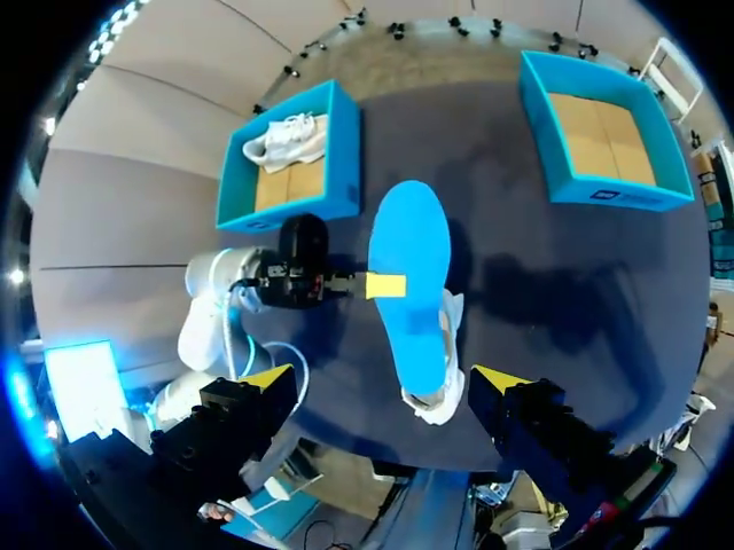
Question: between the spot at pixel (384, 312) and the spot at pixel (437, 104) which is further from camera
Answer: The spot at pixel (437, 104)

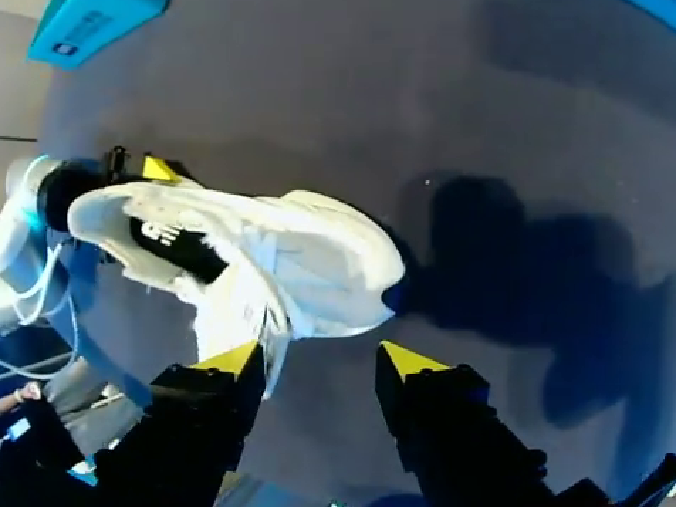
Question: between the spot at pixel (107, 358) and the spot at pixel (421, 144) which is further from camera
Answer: The spot at pixel (107, 358)

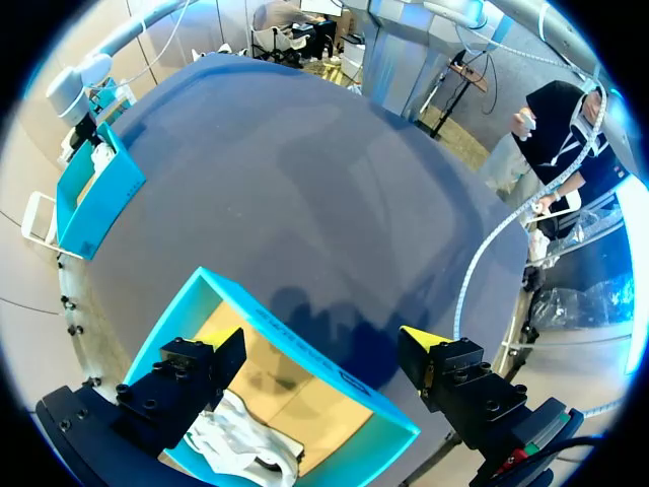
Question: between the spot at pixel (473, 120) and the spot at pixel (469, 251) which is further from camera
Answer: The spot at pixel (473, 120)

